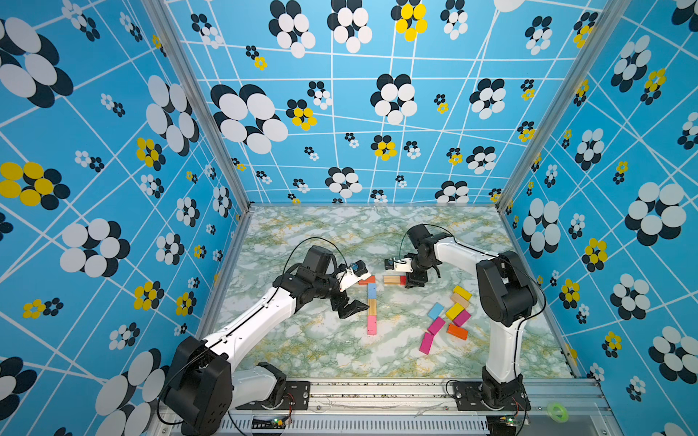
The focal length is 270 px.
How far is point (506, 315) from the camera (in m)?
0.529
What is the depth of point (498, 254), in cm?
57.9
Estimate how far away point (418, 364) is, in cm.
80.8
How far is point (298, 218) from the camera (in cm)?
118.1
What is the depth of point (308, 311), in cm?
91.5
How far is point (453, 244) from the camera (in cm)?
68.6
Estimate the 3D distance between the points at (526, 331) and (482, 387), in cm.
30.3
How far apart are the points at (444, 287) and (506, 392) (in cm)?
37.9
